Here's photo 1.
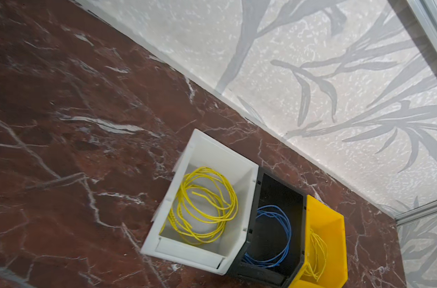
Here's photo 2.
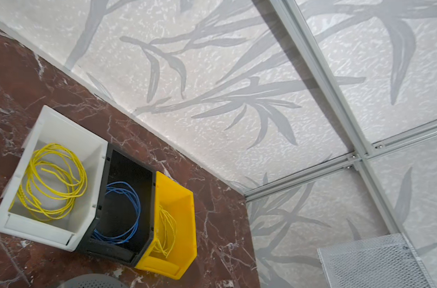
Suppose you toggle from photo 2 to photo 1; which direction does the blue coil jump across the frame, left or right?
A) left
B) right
B)
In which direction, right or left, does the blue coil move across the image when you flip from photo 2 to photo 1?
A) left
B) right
B)
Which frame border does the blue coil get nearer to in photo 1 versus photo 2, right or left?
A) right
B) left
A)
